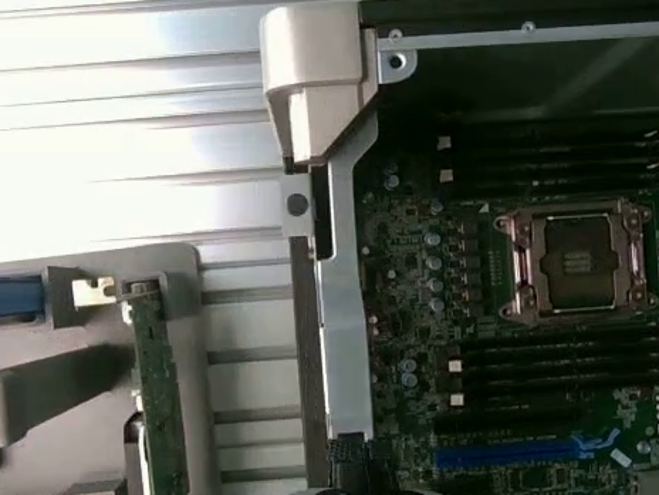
Between the surface at column 290, row 391 and the surface at column 412, row 14, what's the distance? I need it in centimeters. A rough figure will do.
25
How long would a straight line from the surface at column 85, row 285 to the surface at column 553, row 337 be? I need it in centimeters. A rough figure will do.
27
Estimate how far from the lens the surface at column 547, row 258 is. I need it in centimeters. A rough figure will do.
35
